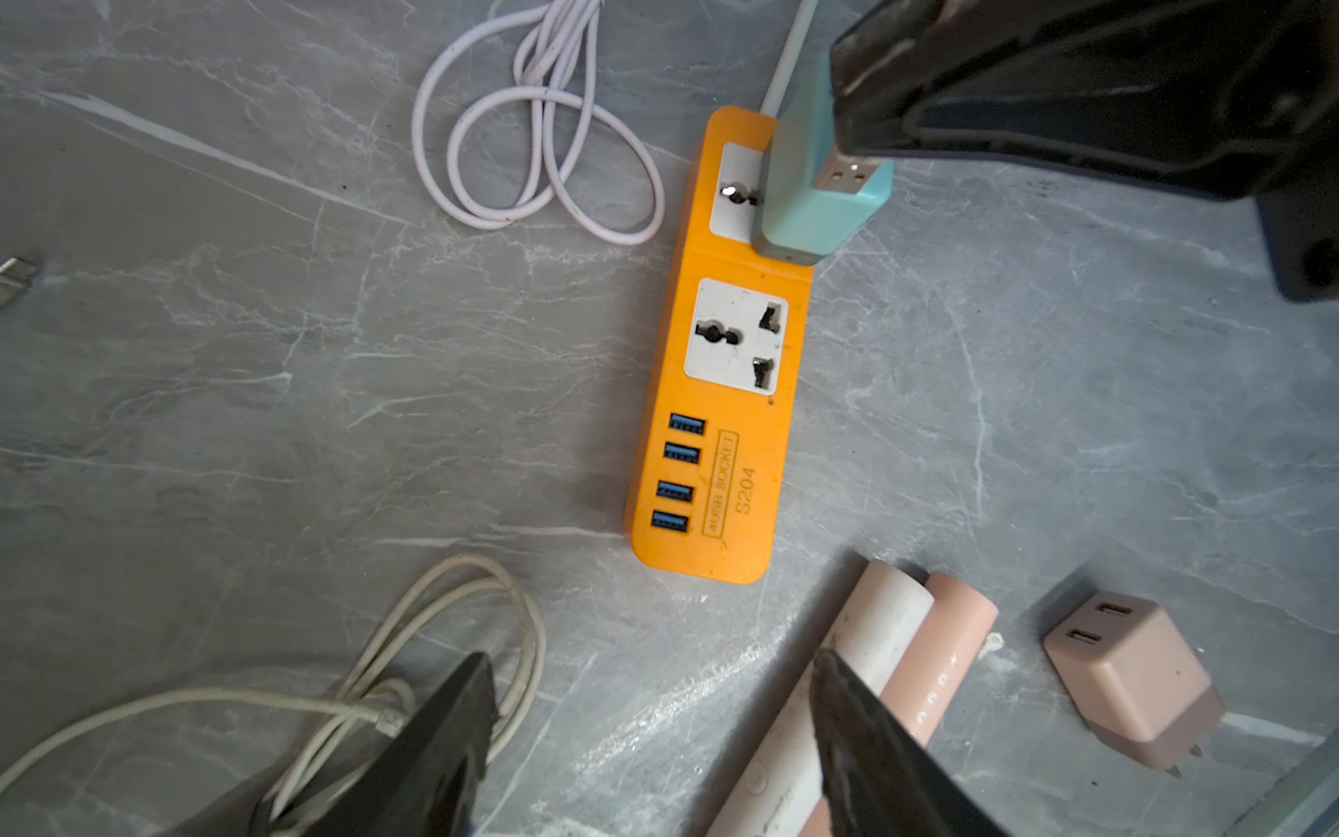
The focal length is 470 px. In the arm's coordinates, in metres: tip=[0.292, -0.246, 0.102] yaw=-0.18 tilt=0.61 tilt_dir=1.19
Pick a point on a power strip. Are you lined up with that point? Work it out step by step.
Power strip: pixel (704, 495)
Spot straight below the gripper: (623, 580)
Error right in the image ~ 0.025 m
Error up in the image ~ 0.032 m
Image right, in the arm's axes = (cos(yaw), sin(yaw)) = (cos(-0.18), sin(-0.18)) = (0.984, -0.179)
Image up, in the arm's axes = (-sin(yaw), cos(yaw)) = (0.179, 0.984)
Move = error right * image right + error up * image up = 0.025 * (0.984, -0.179) + 0.032 * (0.179, 0.984) = (0.030, 0.027) m
Goal = tip + move = (0.292, -0.246) + (0.030, 0.027) = (0.322, -0.219) m
Distance to move = sqrt(0.030**2 + 0.027**2) = 0.040 m
Lined up (within 0.02 m)? 0.040 >= 0.02, so no
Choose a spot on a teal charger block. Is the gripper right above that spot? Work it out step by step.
Teal charger block: pixel (806, 219)
Spot straight below the gripper: (623, 580)
Error right in the image ~ 0.049 m
Error up in the image ~ 0.109 m
Image right, in the arm's axes = (cos(yaw), sin(yaw)) = (cos(-0.18), sin(-0.18)) = (0.984, -0.179)
Image up, in the arm's axes = (-sin(yaw), cos(yaw)) = (0.179, 0.984)
Move = error right * image right + error up * image up = 0.049 * (0.984, -0.179) + 0.109 * (0.179, 0.984) = (0.068, 0.098) m
Goal = tip + move = (0.292, -0.246) + (0.068, 0.098) = (0.360, -0.148) m
Distance to move = sqrt(0.068**2 + 0.098**2) = 0.119 m
Lined up (within 0.02 m)? 0.119 >= 0.02, so no
